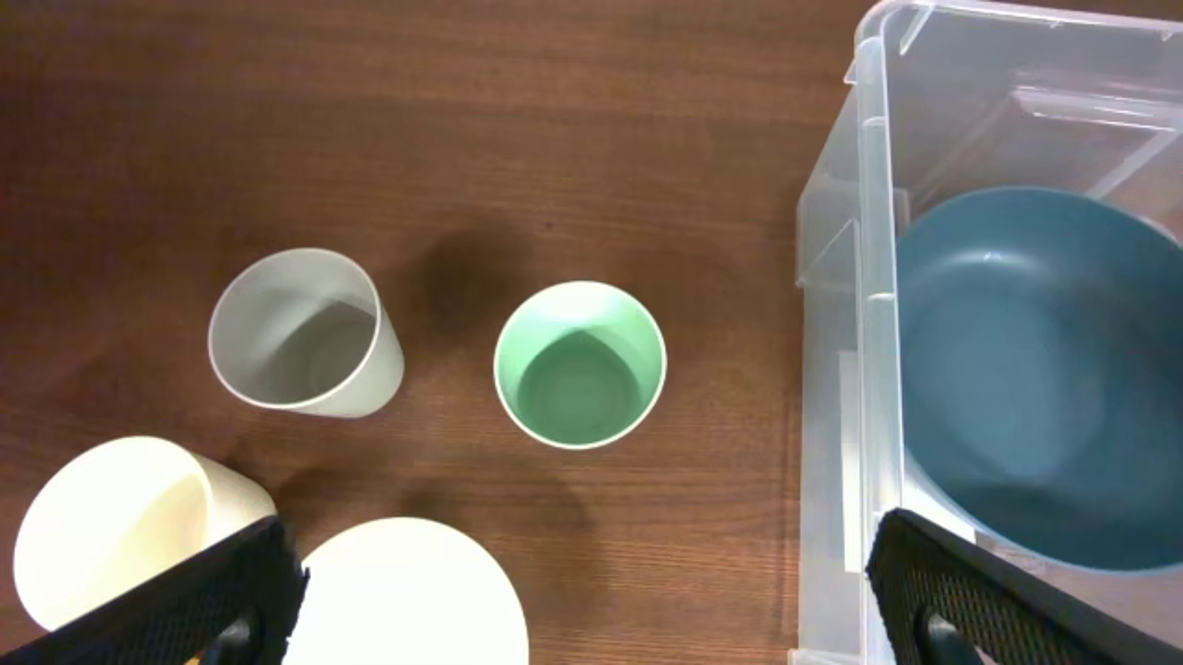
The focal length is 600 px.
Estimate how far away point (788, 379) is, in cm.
35.7
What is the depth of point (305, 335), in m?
0.336
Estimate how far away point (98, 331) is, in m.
0.357
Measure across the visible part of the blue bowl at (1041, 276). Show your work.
Actual span ~ 19.9 cm
Edges: (1039, 189), (1039, 553)
Apparent span = 553 - 189 = 364 px
